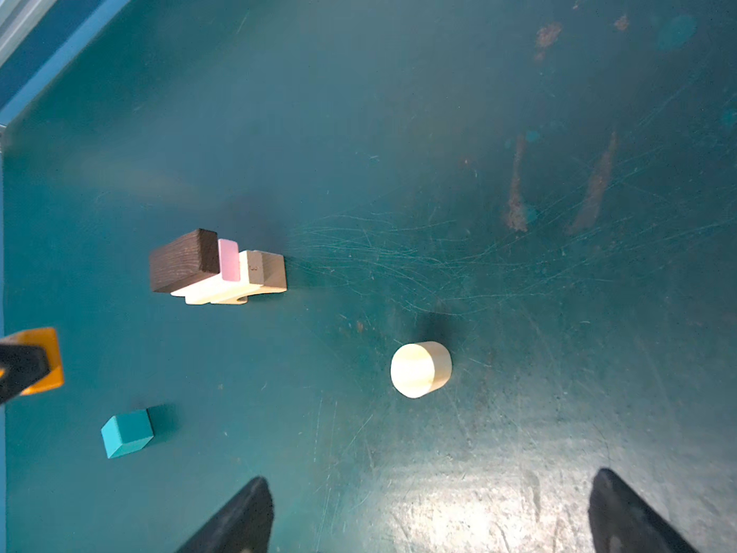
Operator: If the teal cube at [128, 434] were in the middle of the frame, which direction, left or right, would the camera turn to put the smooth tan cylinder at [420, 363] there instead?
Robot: right
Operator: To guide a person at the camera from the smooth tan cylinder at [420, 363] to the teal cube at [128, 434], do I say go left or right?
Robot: left
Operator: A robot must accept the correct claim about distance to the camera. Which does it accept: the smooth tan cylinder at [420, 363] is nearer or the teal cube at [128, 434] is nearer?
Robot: the smooth tan cylinder is nearer
